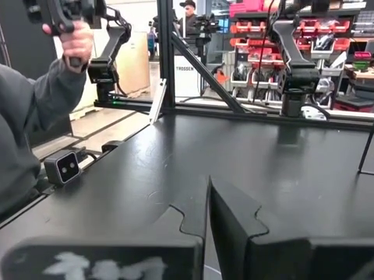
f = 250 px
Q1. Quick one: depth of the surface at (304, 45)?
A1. Somewhere near 82.5 in.

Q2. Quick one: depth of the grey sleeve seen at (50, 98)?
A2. Somewhere near 21.9 in.

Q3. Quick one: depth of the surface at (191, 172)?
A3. Somewhere near 17.9 in.

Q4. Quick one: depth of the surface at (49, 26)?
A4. Somewhere near 17.4 in.

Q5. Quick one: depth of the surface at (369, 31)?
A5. Somewhere near 130.4 in.

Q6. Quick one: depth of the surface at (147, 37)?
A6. Somewhere near 184.4 in.

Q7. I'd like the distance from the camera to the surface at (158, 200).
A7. 15.0 in from the camera.

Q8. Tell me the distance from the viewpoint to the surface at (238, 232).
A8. Approximately 2.6 in.

